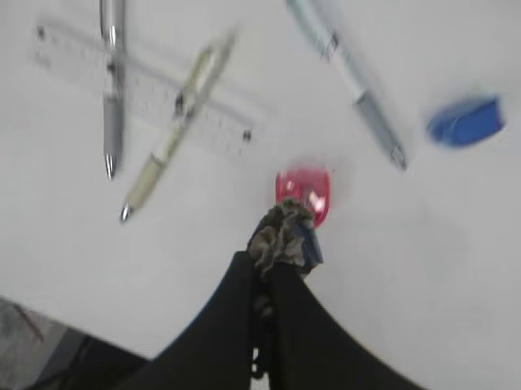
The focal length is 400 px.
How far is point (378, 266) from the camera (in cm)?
29.5
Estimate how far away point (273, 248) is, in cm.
10.8
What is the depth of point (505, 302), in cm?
29.3
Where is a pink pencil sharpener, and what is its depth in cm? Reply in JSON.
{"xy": [303, 188], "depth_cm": 27.3}
